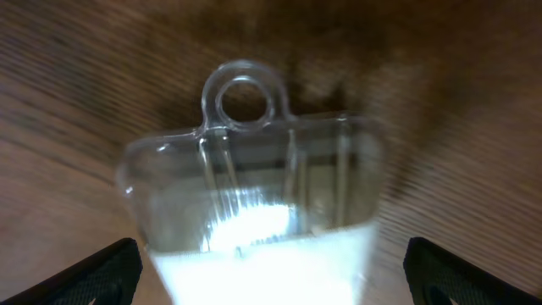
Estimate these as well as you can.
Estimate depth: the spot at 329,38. I'd say 0.079 metres.
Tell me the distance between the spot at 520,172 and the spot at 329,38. They're about 0.086 metres apart.
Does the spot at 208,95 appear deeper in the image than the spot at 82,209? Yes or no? no
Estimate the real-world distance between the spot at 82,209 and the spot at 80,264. roughly 0.057 metres
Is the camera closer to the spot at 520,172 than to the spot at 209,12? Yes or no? no
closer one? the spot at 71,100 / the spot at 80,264 The spot at 80,264 is closer to the camera.
